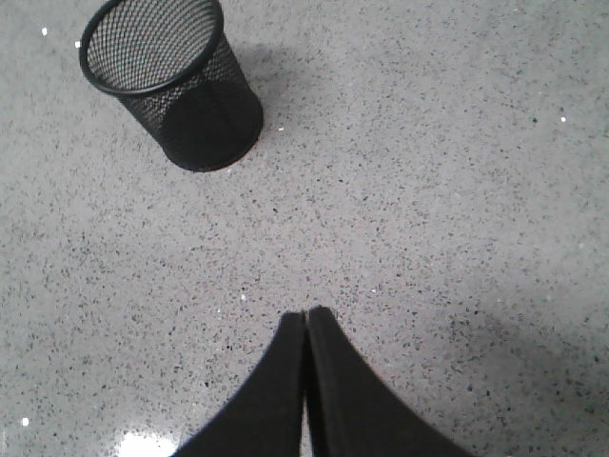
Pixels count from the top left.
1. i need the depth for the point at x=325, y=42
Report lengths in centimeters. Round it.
About 37 cm.
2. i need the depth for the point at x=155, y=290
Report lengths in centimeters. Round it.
About 31 cm.
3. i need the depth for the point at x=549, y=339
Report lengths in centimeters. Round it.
About 26 cm.
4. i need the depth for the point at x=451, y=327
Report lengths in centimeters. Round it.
About 27 cm.
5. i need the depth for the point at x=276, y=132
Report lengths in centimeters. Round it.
About 35 cm.
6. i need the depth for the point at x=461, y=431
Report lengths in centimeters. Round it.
About 25 cm.
